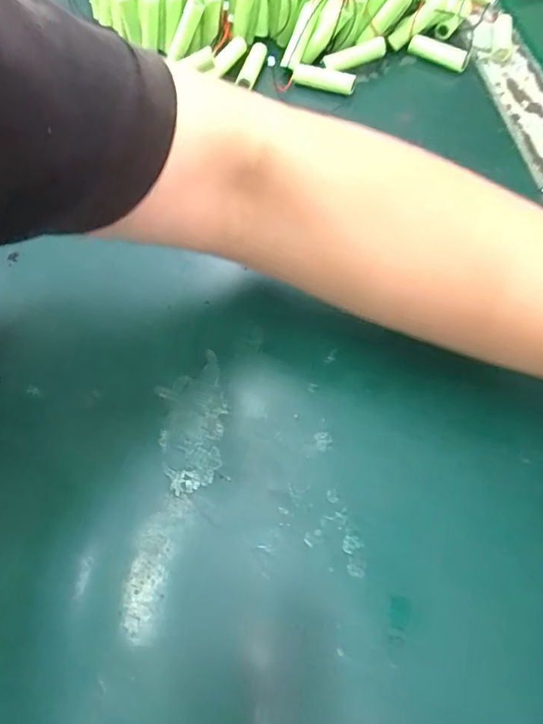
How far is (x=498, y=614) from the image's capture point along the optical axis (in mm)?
245

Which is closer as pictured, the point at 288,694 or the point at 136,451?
the point at 288,694

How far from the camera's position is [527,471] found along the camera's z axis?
11.10 inches

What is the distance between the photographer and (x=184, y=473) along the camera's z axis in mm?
272

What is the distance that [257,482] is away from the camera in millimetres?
273

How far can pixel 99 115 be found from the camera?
0.637ft

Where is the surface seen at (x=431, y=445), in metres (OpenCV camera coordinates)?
(0.083, 0.045, 0.291)

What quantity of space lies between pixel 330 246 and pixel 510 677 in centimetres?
19.9

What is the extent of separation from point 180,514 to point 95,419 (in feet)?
0.241

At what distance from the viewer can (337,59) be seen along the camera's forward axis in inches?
18.06

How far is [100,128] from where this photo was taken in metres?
0.196

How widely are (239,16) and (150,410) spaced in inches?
14.32

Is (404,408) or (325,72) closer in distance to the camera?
(404,408)

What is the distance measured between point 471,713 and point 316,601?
0.236 feet

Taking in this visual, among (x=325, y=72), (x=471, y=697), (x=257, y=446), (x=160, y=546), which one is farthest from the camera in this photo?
(x=325, y=72)

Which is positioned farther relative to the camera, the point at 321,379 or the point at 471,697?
the point at 321,379

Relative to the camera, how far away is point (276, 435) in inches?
11.31

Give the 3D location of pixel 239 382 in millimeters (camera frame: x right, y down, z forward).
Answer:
(-19, 12, 301)

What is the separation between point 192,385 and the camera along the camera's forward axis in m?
0.298

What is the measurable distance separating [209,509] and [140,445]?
51 millimetres

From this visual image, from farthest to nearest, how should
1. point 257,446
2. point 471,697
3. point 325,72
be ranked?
point 325,72, point 257,446, point 471,697

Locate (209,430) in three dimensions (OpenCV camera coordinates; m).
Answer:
(-0.034, 0.037, 0.287)

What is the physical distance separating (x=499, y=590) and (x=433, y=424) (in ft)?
0.280
